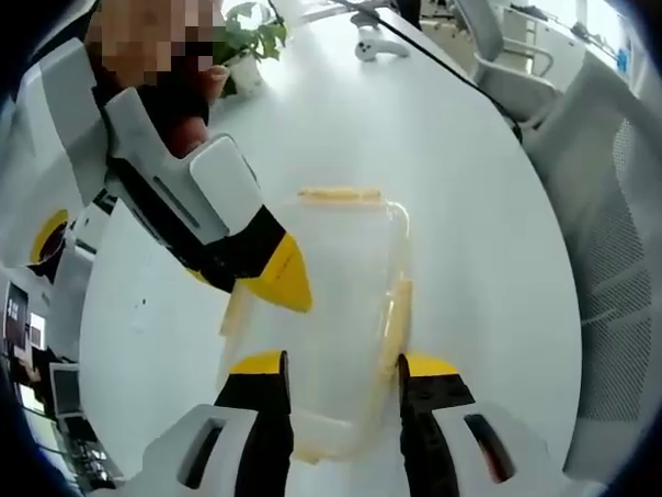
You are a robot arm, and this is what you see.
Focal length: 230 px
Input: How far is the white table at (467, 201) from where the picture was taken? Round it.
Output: 0.21 meters.
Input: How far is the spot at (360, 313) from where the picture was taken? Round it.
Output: 0.20 meters.
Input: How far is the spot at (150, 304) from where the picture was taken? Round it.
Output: 0.30 meters.
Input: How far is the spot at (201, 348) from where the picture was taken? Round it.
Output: 0.23 meters.
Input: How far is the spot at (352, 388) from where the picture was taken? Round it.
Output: 0.17 meters.
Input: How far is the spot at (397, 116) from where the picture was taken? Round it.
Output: 0.29 meters.
